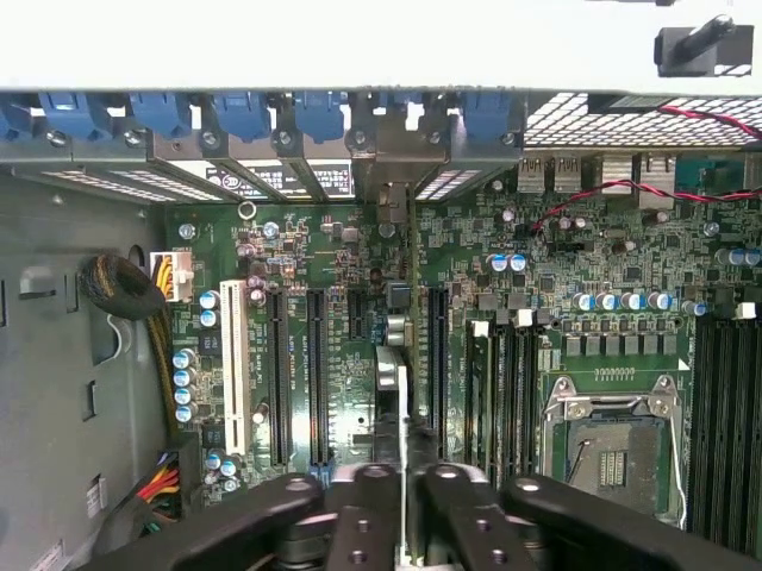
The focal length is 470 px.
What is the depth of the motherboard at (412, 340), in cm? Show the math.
Physical size: about 27.8 cm
Edge pixels: (173, 328), (702, 355)
Size in pixels = sqrt((702 - 173)^2 + (355 - 328)^2) = 530 px
Depth = focal length * physical size / size in pixels = 470 * 27.8 / 530 = 24.7 cm
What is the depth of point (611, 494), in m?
0.25
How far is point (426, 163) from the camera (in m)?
0.14
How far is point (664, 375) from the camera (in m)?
0.25
